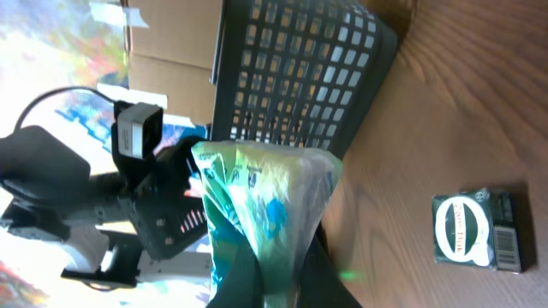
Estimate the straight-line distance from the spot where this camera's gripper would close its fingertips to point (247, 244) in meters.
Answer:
0.02

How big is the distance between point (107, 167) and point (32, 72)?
16.05 inches

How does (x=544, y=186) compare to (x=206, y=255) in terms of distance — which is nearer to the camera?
(x=544, y=186)

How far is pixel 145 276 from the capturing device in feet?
1.66

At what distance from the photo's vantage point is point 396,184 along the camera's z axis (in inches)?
15.23

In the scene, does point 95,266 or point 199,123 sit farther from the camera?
point 199,123

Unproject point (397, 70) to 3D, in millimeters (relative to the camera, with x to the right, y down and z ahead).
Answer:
(198, -129, 435)

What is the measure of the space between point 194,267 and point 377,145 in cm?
39.7

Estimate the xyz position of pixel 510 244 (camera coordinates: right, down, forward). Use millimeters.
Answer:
(184, 71, 212)

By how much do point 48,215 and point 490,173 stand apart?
445mm

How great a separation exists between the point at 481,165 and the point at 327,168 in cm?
25.5

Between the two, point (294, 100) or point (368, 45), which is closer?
point (368, 45)

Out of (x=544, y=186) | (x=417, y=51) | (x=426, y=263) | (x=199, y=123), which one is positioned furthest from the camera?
(x=199, y=123)

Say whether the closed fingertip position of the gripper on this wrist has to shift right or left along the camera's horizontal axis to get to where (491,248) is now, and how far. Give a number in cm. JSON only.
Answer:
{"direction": "right", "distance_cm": 16.9}

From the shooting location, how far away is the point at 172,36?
83.8cm

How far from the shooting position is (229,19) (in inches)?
14.98

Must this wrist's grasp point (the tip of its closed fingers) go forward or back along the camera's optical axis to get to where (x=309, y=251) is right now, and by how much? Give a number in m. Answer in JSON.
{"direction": "back", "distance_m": 0.020}

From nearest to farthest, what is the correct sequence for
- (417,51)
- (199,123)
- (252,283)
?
(252,283), (417,51), (199,123)

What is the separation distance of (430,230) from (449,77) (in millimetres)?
177

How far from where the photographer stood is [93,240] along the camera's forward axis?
43.8 centimetres

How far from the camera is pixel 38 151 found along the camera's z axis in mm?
252

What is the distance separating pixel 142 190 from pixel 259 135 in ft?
0.95

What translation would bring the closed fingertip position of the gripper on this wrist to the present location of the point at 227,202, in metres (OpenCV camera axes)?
(-0.015, -0.018, 0.001)

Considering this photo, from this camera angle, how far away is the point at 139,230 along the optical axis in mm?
242

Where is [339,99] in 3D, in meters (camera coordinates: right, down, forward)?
(0.119, -0.093, 0.486)

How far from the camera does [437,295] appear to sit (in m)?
0.28

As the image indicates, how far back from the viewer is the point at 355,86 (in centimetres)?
47.2
